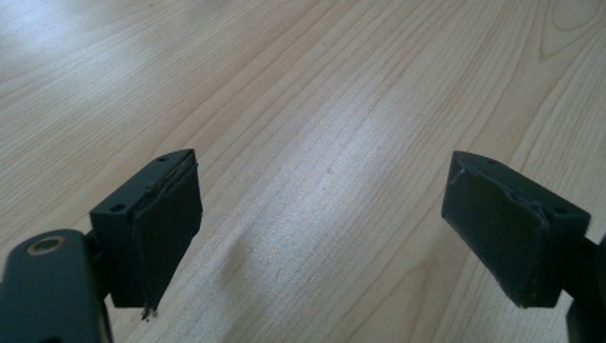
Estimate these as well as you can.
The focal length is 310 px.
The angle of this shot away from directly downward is 28 deg.
